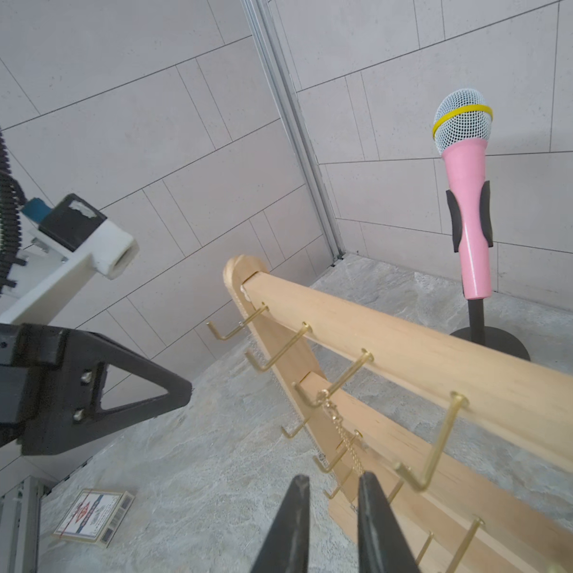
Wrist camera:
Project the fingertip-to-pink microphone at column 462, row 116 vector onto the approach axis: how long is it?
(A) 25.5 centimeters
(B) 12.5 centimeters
(A)
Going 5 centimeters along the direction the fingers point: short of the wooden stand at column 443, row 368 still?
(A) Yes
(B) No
(B)
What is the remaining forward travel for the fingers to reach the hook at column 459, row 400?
1.8 centimeters.
